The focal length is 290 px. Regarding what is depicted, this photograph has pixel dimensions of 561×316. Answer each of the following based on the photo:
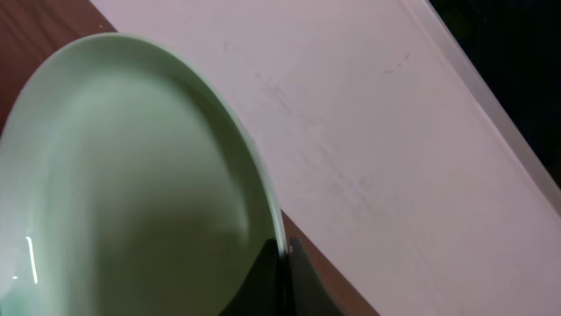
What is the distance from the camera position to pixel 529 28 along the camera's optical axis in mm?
379

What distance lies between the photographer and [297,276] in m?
0.067

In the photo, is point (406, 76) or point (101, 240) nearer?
point (101, 240)

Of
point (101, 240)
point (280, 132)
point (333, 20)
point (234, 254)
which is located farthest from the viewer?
point (280, 132)

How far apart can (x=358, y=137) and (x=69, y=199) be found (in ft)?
1.270

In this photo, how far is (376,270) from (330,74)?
1.243ft

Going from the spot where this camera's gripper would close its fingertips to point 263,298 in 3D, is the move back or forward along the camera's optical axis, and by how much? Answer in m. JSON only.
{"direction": "back", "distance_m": 0.036}

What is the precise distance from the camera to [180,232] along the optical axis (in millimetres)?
126

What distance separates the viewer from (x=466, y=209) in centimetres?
46.4

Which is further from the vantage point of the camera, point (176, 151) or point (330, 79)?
point (330, 79)

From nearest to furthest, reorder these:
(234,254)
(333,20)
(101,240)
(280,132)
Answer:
1. (234,254)
2. (101,240)
3. (333,20)
4. (280,132)

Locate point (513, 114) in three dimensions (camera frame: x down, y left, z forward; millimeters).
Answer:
(-63, -353, 422)

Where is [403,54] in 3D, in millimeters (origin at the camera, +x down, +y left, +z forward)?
(-143, -177, 398)

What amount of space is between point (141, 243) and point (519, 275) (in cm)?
62.9

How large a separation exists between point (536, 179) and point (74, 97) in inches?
22.89

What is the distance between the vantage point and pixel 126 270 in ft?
0.458

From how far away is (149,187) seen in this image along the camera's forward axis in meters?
0.131

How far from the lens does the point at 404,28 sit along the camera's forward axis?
388 mm

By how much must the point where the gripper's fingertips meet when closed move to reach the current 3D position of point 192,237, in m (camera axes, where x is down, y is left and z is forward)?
(0.000, 0.037, 0.029)

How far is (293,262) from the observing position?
0.241ft

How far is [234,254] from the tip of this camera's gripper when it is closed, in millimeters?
28

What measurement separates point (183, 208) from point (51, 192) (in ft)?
0.268

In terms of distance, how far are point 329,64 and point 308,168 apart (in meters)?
0.173

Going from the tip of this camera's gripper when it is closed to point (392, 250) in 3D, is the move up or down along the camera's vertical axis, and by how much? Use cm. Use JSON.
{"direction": "down", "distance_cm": 13.7}

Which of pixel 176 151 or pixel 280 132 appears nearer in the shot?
pixel 176 151

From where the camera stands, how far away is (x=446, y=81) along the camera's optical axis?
0.403 meters

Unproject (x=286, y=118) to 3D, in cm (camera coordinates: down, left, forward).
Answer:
(-6.1, -1.3, 46.1)
